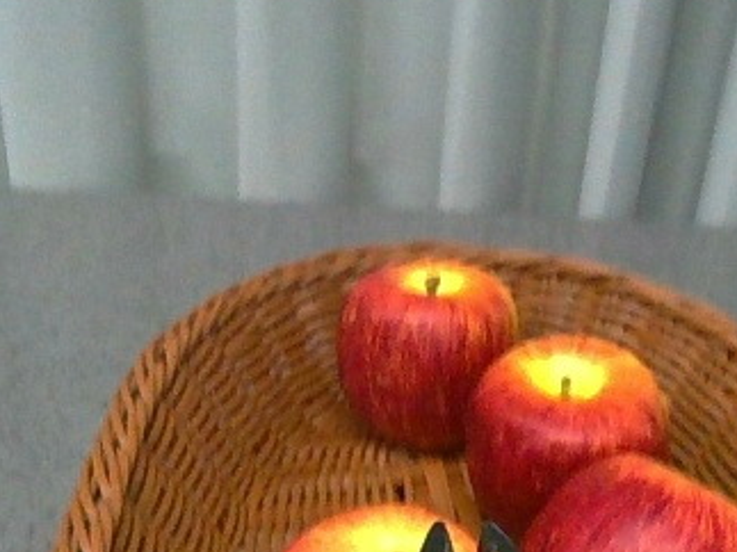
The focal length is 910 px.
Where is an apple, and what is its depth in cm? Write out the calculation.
Location: (425, 320)
Endpoints: (373, 429), (459, 263)
Size in the image = sqrt((459 - 373)^2 + (429 - 263)^2) = 187 px
Actual size: about 7.3 cm
Depth = focal length * actual size / size in the image = 910 * 7.3 / 187 = 35.5 cm
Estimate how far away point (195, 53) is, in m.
0.64
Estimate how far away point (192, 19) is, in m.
0.63
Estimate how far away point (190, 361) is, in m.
0.33
